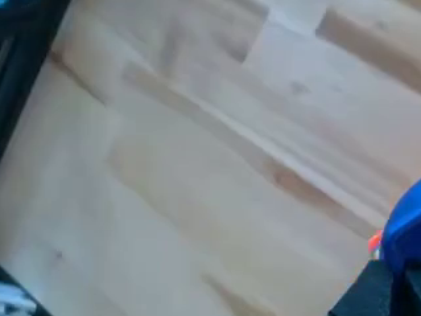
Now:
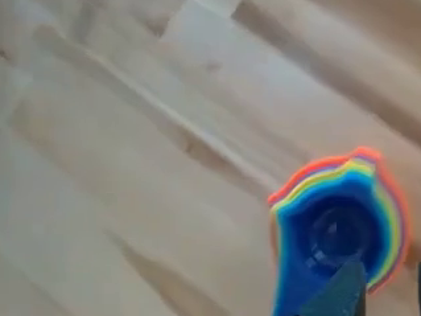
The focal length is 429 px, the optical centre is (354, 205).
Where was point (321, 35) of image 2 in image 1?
[419, 42]
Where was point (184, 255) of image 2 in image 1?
[281, 295]
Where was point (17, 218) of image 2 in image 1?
[118, 259]
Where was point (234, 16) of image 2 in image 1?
[318, 31]
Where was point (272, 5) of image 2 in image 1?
[362, 15]
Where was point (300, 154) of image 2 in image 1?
[403, 180]
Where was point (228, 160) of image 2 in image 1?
[323, 191]
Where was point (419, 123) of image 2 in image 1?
out of view
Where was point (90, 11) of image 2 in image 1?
[173, 43]
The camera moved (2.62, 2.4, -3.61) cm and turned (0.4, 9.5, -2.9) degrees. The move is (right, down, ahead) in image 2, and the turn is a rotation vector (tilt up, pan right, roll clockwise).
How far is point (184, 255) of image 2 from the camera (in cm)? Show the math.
In image 1: (281, 295)
Lens distortion: small
Corrected for the turn = (281, 295) rotated by (-0.4, -9.5, 2.9) degrees = (200, 296)
Disparity in y = 296 - 255 = 41 px
Pixels from centre = 296 - 205 = 91 px
Depth = (focal length * move down - pixels from centre * move ahead) / disparity = (429 * 2.4 - 91 * (-3.61)) / 41 = (1029.6 - (-328.51)) / 41 = 1358.11 / 41 = 33.1 cm
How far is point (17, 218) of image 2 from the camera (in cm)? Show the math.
In image 1: (118, 259)
Lens distortion: too large to triangulate
Depth ≈ 35.2 cm
